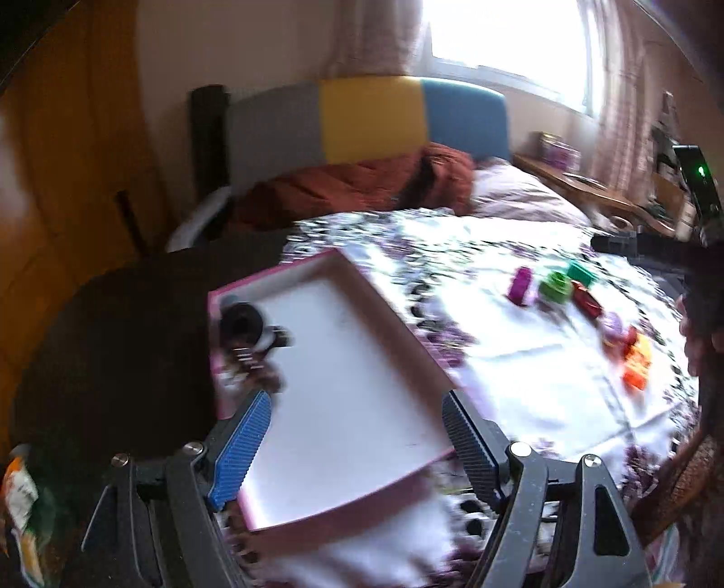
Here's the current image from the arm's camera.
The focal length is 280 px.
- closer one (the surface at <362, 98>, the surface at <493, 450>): the surface at <493, 450>
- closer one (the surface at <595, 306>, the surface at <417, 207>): the surface at <595, 306>
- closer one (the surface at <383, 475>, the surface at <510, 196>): the surface at <383, 475>
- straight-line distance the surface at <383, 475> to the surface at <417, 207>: 26.0 inches
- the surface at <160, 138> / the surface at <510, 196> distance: 60.9 inches
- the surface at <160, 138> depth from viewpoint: 36.4 inches
